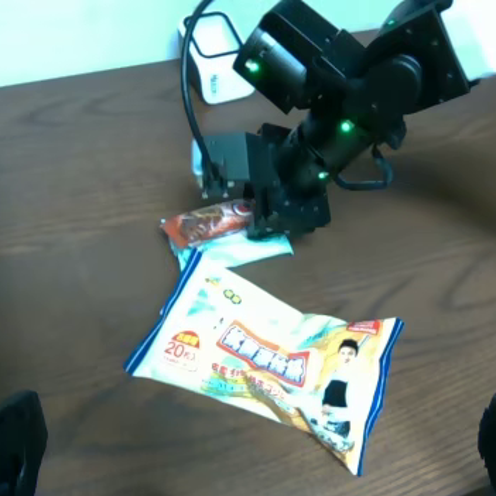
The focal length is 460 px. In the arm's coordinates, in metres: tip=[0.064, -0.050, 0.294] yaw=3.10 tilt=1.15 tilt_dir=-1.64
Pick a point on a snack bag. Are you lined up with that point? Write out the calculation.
Snack bag: pixel (291, 365)
Where the gripper would land if it went straight down: below the picture
Gap right in the picture ≈ 0.045 m
Gap up in the picture ≈ 0.147 m
Picture right, in the arm's axes = (cos(yaw), sin(yaw)) = (cos(3.10), sin(3.10)) = (-0.999, 0.042)
Picture up, in the arm's axes = (-sin(yaw), cos(yaw)) = (-0.042, -0.999)
Move = gap right × picture right + gap up × picture up = 0.045 × (-0.999, 0.042) + 0.147 × (-0.042, -0.999) = (-0.051, -0.145) m
New position = tip + move = (0.064, -0.050) + (-0.051, -0.145) = (0.013, -0.195) m
Length of the move = √((-0.051)² + (-0.145)²) = 0.154 m
Lined up (within 0.02 m)? 0.154 ≥ 0.02, so no
